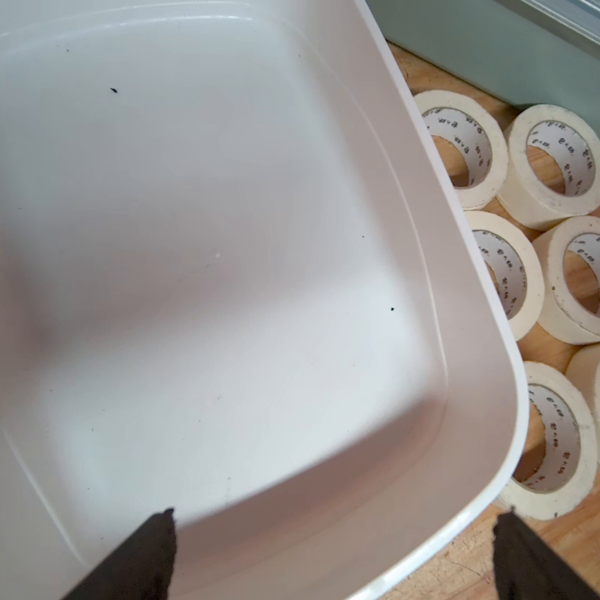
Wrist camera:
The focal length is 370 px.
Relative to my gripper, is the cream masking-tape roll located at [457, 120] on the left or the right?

right

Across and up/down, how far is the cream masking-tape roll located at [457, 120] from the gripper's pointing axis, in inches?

4.9 in right, 3.5 in up

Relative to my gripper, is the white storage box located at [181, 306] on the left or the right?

left

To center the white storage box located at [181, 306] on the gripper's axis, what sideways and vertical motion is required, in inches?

4.5 in left, 1.3 in down

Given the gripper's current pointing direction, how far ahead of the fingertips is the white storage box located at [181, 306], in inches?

approximately 7.9 in

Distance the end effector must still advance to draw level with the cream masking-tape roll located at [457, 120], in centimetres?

approximately 34.1 cm

